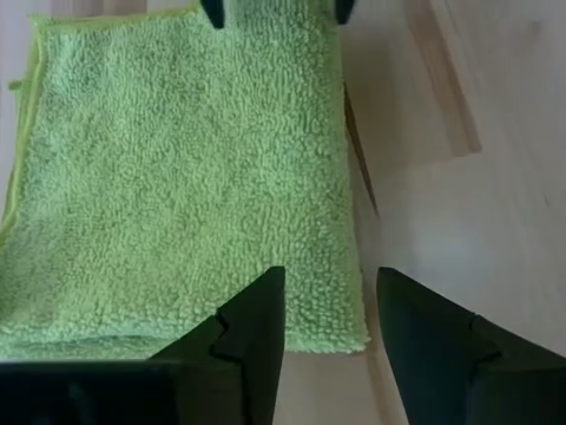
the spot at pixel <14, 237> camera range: 15.9cm
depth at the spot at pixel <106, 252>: 14.9cm
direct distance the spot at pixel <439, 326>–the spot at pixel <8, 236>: 16.8cm
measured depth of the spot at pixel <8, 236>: 15.9cm
